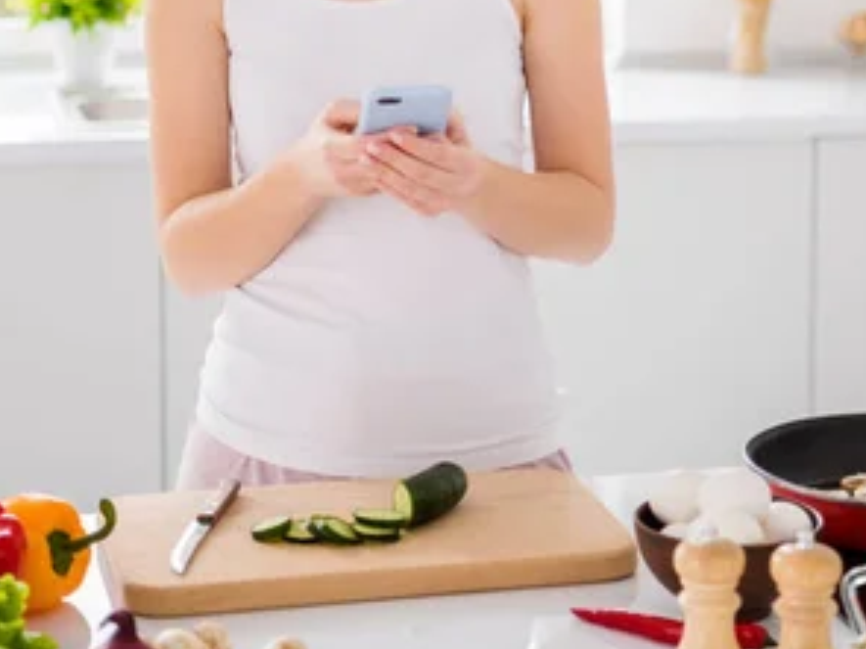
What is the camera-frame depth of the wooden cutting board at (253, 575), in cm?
172.1
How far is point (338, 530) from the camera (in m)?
1.737
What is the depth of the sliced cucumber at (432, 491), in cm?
179.0
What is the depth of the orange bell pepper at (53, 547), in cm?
164.8
